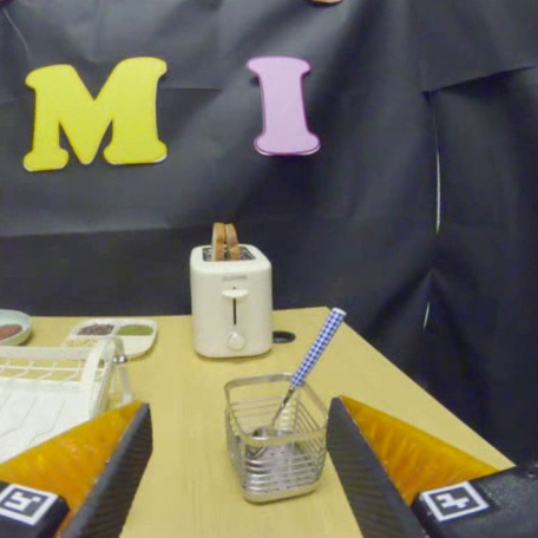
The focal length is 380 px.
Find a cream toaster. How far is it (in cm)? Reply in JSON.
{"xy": [227, 282], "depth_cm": 53.7}
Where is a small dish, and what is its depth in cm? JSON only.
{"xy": [132, 329], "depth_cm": 65.6}
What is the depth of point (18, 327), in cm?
63.3
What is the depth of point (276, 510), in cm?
24.1
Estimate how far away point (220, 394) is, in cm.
44.8
